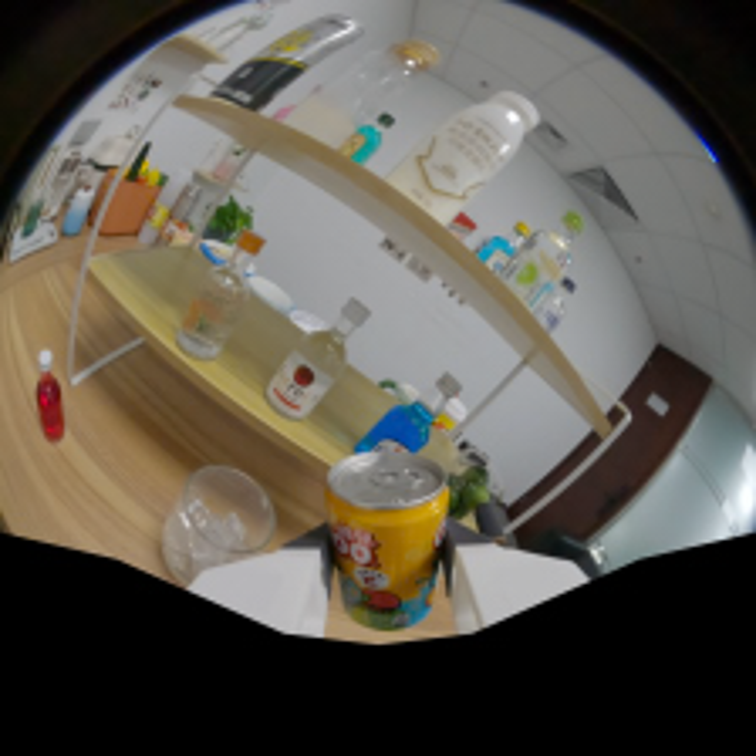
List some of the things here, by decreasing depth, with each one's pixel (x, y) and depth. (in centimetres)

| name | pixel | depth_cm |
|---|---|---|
| green potted plant | [227, 217] | 108.1 |
| blue bottle | [403, 426] | 21.7 |
| clear drinking glass | [221, 514] | 19.7 |
| clear glass bottle | [315, 362] | 19.4 |
| clear glass bottle | [210, 315] | 17.1 |
| clear glass bottle | [551, 251] | 16.0 |
| white bottle | [447, 170] | 13.9 |

